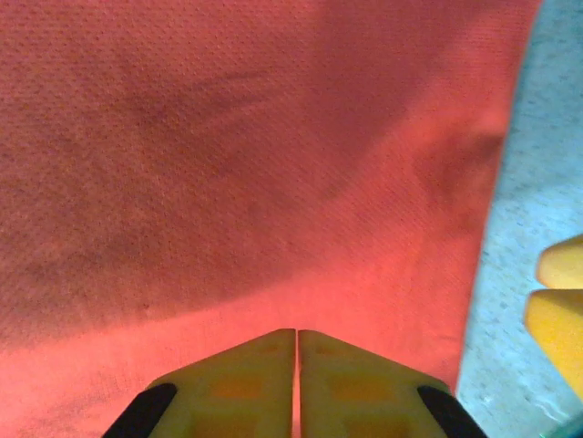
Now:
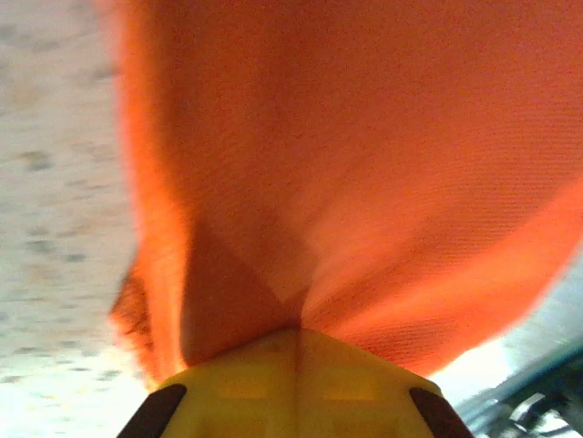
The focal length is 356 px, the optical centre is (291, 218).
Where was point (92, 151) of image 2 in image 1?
out of view
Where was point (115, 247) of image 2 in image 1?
out of view
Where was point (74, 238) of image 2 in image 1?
out of view
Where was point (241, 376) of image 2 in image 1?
on the gripper
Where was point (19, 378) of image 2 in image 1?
out of view
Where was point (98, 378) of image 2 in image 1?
out of view
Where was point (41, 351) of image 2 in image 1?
out of view
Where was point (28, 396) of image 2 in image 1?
out of view
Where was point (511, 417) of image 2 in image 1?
out of view
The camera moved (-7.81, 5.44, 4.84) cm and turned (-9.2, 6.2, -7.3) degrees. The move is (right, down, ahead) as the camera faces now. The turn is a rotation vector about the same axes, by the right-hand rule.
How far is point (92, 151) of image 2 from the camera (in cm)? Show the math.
In image 1: out of view, so can't triangulate
Depth ≈ 6.5 cm
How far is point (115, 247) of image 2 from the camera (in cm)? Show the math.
In image 1: out of view, so can't triangulate
Depth ≈ 7.6 cm
